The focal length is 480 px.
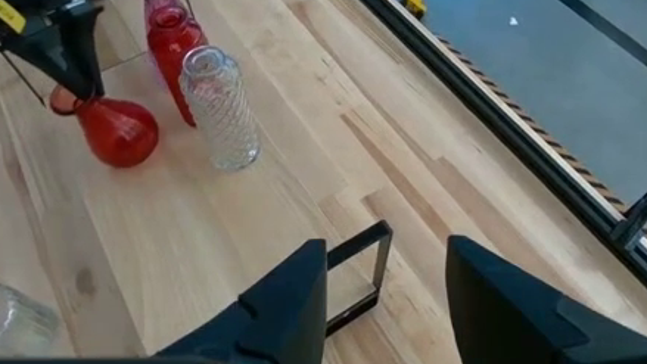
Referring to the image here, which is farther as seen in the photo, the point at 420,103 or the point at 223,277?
the point at 420,103

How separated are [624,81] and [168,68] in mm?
1797

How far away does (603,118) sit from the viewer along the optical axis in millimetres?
1630

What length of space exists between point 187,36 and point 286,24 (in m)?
0.265

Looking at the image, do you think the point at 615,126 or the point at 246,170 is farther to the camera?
the point at 615,126

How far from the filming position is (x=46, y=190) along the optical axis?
1.819 feet

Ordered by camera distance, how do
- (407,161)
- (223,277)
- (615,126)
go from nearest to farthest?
(223,277), (407,161), (615,126)

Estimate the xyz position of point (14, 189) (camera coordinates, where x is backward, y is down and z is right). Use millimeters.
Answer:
(-557, 8, -354)

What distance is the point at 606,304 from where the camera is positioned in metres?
0.459

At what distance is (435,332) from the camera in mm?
454

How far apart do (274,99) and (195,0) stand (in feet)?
0.764

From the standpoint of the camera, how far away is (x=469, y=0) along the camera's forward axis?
1.968m

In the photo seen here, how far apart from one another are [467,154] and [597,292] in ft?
0.651

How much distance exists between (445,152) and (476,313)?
49.2 centimetres

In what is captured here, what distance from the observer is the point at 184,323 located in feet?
1.396

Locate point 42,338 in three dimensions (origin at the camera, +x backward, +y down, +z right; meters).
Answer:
(-0.453, 0.145, -0.261)

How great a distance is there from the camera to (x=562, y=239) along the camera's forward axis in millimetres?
496

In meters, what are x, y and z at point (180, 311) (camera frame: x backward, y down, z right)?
(-0.431, 0.115, -0.127)

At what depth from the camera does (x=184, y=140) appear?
528mm

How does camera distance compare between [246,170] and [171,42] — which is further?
[246,170]

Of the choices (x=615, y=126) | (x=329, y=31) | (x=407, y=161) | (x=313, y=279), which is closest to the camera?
(x=313, y=279)

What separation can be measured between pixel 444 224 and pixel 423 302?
0.090 metres

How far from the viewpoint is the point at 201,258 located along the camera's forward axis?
0.456m
